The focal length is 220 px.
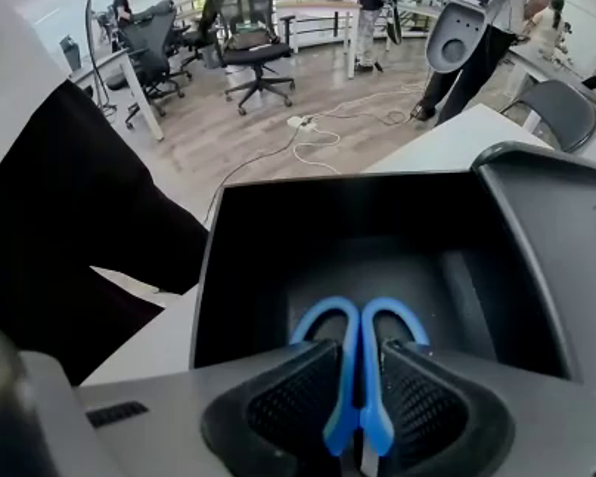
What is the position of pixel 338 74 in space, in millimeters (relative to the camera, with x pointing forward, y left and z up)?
(2193, -368, 1877)

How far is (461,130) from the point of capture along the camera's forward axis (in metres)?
0.212

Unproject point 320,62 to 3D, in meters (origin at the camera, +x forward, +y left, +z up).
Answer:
(2.449, -0.173, 2.256)

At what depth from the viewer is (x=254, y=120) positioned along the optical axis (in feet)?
5.763

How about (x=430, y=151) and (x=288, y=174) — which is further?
(x=288, y=174)

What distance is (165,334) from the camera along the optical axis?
136mm

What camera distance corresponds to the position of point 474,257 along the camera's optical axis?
0.107 m

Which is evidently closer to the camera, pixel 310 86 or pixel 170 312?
pixel 170 312

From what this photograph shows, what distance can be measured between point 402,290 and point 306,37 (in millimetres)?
4181

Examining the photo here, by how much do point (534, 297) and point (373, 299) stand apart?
8.2cm

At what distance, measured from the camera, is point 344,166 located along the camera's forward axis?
4.435 ft

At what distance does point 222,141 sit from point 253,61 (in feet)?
2.204

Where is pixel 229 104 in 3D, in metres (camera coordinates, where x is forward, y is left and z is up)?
(1.983, 0.704, 1.251)

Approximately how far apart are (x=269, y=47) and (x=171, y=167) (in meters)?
1.234

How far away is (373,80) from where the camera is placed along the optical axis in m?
2.065

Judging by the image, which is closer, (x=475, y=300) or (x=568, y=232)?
(x=568, y=232)

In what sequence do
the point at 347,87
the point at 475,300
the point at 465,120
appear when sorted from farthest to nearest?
the point at 347,87 → the point at 465,120 → the point at 475,300

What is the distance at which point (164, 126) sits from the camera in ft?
6.427

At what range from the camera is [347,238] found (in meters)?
0.141

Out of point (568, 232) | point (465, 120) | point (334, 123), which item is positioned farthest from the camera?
point (334, 123)

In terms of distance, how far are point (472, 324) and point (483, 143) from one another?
0.227 metres

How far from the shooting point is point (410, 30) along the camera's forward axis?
9.801 feet

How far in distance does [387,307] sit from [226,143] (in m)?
1.782
